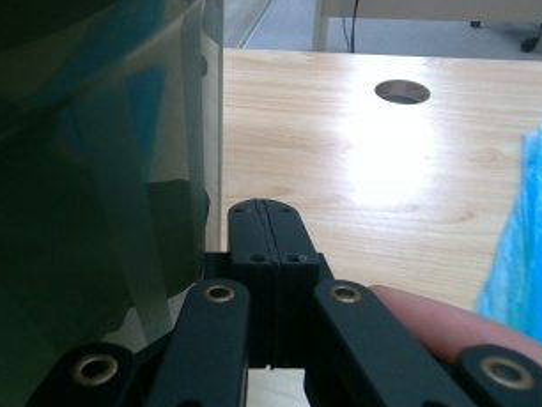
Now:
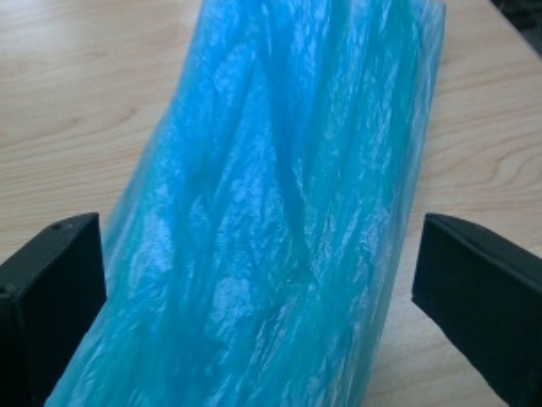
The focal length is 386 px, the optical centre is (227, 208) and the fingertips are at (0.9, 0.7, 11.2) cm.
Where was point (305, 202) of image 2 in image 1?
out of view
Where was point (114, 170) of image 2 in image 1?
[465, 261]
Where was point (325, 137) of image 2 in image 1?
out of view
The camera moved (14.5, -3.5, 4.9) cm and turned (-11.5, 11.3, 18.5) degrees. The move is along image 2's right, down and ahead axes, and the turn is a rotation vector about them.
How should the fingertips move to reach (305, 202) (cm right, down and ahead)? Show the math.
In image 1: out of view, so can't triangulate
Estimated depth ≈ 16.2 cm
Right of the camera = (x - centre x) * depth / focal length = (305 - 227) * 16.2 / 386 = 3.3 cm
Down from the camera = (y - centre y) * depth / focal length = (202 - 208) * 16.2 / 386 = -0.3 cm
Offset = (right, down, depth) - fingertips = (3.3, -0.3, 16.2) - (0.9, 0.7, 11.2) = (2.4, -1.0, 5.0) cm
Is that point where the fingertips would close? no
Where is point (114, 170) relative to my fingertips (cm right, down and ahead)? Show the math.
In image 1: (465, 261)
Lens distortion: small
Without the rotation = (465, 261) rotated by (11.5, -11.3, -18.5) degrees = (365, 123)
Parallax in x = 365 - 114 = 251 px
Pixels from centre = 365 - 227 = 138 px
Depth = (focal length * move right - pixels from centre * move ahead) / parallax = (386 * 14.5 - 138 * 4.9) / 251 = (5597 - 676.2) / 251 = 4920.8 / 251 = 19.6 cm
Right of the camera = (x - centre x) * depth / focal length = (114 - 227) * 19.6 / 386 = -5.7 cm
Down from the camera = (y - centre y) * depth / focal length = (170 - 208) * 19.6 / 386 = -1.9 cm
Offset = (right, down, depth) - fingertips = (-5.7, -1.9, 19.6) - (0.9, 0.7, 11.2) = (-6.6, -2.6, 8.4) cm
Is that point where the fingertips would close? no
